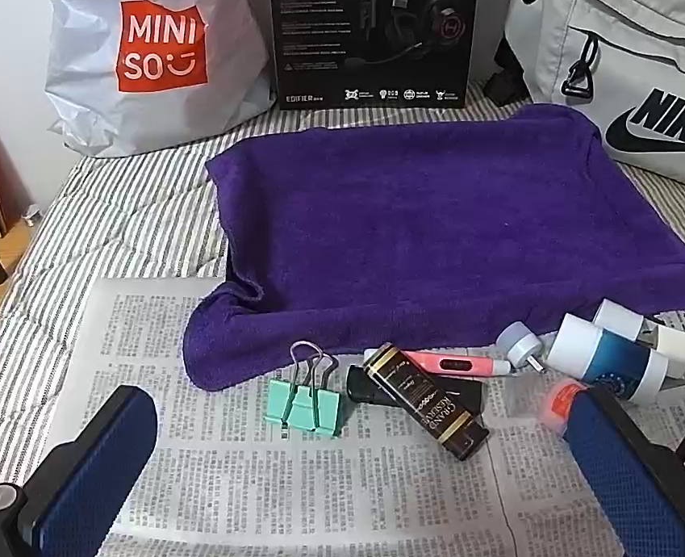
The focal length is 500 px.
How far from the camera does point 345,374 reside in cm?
30.2

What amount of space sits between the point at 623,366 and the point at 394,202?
0.226 metres

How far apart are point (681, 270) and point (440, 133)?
0.242 m

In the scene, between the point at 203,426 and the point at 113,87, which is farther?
the point at 113,87

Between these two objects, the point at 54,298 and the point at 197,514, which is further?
the point at 54,298

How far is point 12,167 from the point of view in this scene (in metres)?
0.668

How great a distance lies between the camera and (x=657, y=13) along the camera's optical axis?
0.360 metres

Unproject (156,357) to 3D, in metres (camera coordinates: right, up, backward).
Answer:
(-0.124, -0.053, -0.310)

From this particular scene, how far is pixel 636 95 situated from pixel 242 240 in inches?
15.08

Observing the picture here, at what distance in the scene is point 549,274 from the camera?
344mm

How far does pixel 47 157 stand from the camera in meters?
0.659

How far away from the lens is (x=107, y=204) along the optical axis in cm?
43.0

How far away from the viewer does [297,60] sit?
1.583 ft

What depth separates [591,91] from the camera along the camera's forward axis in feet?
1.343

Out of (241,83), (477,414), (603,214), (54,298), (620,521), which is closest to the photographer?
(620,521)

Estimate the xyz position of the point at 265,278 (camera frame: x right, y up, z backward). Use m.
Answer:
(-0.055, 0.000, -0.349)

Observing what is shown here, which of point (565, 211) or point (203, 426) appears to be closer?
point (203, 426)

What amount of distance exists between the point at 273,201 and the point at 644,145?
36.2 cm

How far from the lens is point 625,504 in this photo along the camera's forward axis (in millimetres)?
77

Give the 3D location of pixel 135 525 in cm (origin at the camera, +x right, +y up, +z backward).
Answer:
(-11.4, -13.6, -23.1)

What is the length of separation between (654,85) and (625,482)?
0.442 m

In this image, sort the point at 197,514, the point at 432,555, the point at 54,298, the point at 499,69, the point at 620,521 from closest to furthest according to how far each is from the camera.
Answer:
1. the point at 620,521
2. the point at 432,555
3. the point at 197,514
4. the point at 54,298
5. the point at 499,69

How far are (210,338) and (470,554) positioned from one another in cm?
18.7
